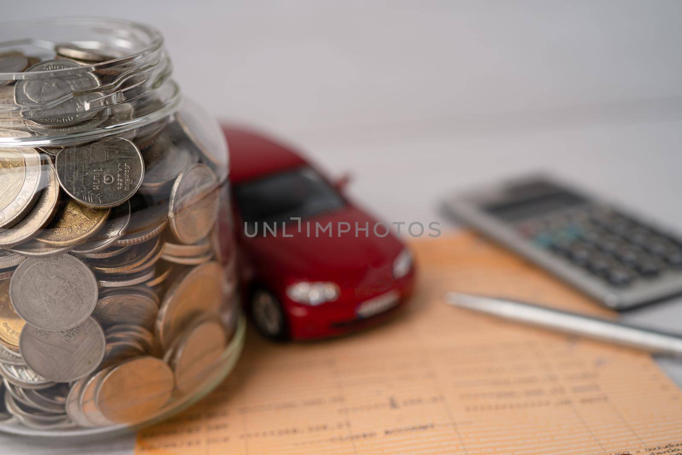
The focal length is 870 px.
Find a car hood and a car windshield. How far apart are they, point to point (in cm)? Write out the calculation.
Car hood: at (328, 250), depth: about 27.7 cm
Car windshield: at (286, 196), depth: about 29.8 cm
Gap across the image: about 2.3 cm
Depth gap = 29.8 - 27.7 = 2.1 cm
Straight-line distance = sqrt(gap across the image^2 + depth gap^2) = sqrt(2.3^2 + 2.1^2) = 3.1 cm
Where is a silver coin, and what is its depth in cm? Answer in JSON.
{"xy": [53, 293], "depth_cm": 21.5}
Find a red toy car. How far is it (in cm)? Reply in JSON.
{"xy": [305, 255], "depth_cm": 27.4}
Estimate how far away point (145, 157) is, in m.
0.22
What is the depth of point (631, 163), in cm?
39.2
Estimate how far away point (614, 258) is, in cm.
29.4
